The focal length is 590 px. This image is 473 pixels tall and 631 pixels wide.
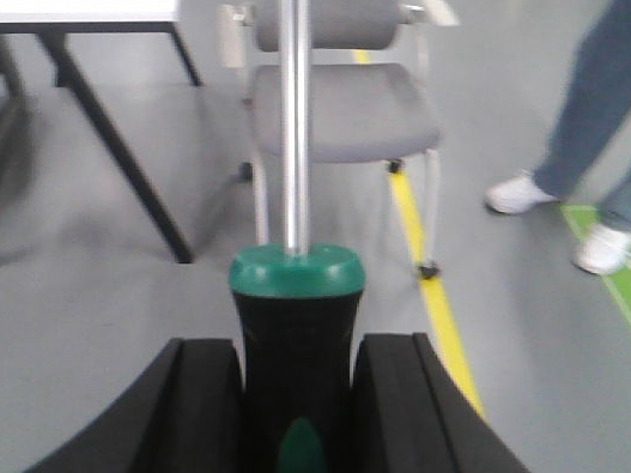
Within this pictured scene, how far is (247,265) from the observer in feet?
0.358

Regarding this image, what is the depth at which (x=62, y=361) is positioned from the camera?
1.392 m

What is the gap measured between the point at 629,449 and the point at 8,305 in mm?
1494

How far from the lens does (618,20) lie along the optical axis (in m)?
1.406

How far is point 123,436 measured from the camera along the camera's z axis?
80 mm

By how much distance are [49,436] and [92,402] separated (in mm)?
107

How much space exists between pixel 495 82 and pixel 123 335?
186.1 centimetres

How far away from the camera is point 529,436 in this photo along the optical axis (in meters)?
1.304

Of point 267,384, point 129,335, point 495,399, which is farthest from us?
point 129,335

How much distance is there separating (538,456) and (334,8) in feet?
3.887

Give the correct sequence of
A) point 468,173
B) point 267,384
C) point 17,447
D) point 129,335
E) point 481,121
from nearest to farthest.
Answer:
1. point 267,384
2. point 17,447
3. point 129,335
4. point 468,173
5. point 481,121

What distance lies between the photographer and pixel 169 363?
10.4cm

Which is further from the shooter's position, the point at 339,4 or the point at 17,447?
the point at 339,4

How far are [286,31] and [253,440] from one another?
0.075m

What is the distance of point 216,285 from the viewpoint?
62.68 inches

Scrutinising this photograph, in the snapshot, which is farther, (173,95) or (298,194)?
(173,95)

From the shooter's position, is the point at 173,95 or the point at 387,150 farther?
the point at 173,95

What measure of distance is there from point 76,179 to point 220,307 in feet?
2.464

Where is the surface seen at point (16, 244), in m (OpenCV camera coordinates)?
(-0.855, 0.024, 1.676)

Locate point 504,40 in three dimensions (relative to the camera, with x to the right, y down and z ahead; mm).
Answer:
(898, -935, 2837)

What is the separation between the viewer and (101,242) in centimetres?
169.5

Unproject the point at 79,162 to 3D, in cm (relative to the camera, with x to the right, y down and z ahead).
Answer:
(-79.7, -25.2, 197.8)

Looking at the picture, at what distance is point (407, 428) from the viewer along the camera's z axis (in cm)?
8.6
